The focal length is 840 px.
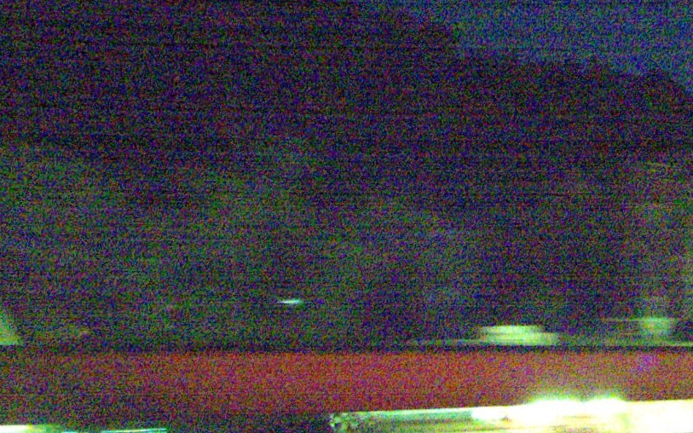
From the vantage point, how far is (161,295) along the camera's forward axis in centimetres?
2681

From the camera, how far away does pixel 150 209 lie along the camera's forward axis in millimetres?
26857

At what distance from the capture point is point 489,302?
123ft

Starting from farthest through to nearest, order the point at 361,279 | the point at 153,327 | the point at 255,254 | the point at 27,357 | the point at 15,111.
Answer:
1. the point at 15,111
2. the point at 361,279
3. the point at 255,254
4. the point at 153,327
5. the point at 27,357

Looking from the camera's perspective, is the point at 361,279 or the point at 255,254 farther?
the point at 361,279

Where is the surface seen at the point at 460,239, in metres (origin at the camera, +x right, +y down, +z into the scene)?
(4.59, 0.88, 33.68)

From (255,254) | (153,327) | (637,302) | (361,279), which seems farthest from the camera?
(637,302)

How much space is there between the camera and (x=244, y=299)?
2875 cm

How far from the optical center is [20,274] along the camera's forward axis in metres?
30.0

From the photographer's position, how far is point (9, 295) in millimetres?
29086

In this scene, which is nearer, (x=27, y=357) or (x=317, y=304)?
(x=27, y=357)

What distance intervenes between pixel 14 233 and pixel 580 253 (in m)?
25.4

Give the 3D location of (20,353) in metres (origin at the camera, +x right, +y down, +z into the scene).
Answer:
(-0.69, 0.29, 1.96)

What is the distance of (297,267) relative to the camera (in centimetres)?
2869

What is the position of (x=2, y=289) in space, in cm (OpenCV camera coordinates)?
(-1049, 231, 2861)

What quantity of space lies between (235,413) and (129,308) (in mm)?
25563

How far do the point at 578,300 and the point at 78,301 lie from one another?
880 inches

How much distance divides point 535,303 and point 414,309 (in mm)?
5169

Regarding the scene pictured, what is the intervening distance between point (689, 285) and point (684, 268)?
0.70 metres

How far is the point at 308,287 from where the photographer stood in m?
29.1

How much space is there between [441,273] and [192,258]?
13512 millimetres

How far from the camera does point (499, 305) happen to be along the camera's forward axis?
119 feet
